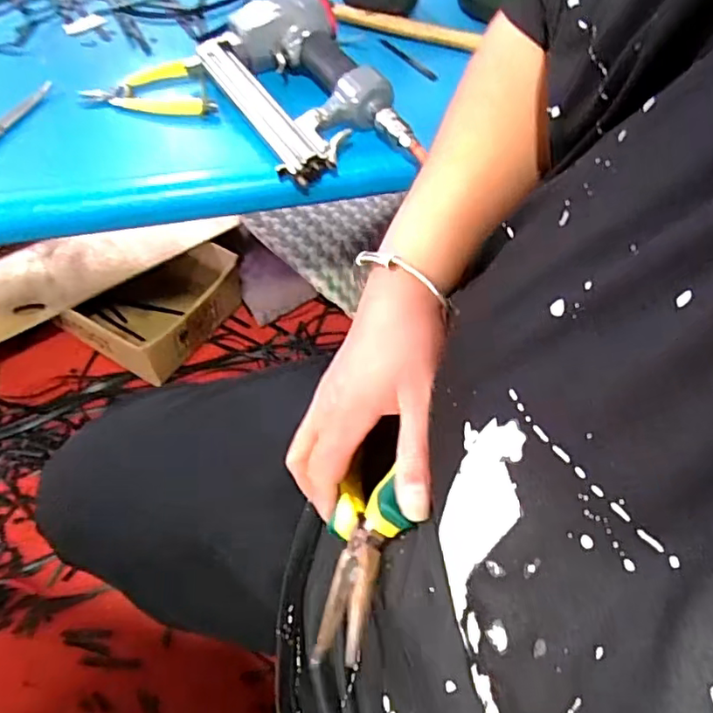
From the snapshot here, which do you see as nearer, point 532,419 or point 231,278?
point 532,419

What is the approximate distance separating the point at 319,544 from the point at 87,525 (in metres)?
0.174

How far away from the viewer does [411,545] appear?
0.293 meters

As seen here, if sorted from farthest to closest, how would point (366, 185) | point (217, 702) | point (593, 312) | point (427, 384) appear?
point (217, 702)
point (366, 185)
point (427, 384)
point (593, 312)

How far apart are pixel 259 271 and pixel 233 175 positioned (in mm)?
488

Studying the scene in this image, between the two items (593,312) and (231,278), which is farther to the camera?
(231,278)

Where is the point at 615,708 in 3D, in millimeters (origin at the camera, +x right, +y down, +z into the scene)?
(70, 94, 161)

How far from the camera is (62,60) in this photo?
24.76 inches

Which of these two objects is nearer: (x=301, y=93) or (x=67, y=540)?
(x=67, y=540)

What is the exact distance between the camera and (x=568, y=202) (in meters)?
0.229

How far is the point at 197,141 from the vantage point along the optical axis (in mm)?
568

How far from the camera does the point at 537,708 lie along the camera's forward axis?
0.604ft

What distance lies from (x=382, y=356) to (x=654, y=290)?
16.0 cm

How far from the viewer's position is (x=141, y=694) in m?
0.748

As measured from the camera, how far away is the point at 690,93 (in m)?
0.186

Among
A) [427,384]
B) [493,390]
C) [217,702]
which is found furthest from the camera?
[217,702]

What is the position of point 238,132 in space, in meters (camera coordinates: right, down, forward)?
(-0.119, -0.229, 0.572)

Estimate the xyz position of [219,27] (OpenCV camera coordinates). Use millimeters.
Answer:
(-168, -410, 693)

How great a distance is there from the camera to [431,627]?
0.265 meters

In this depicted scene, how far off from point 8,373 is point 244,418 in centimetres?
74.5

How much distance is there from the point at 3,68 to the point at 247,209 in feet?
1.152

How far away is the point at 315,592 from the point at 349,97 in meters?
0.436

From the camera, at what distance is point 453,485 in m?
0.230
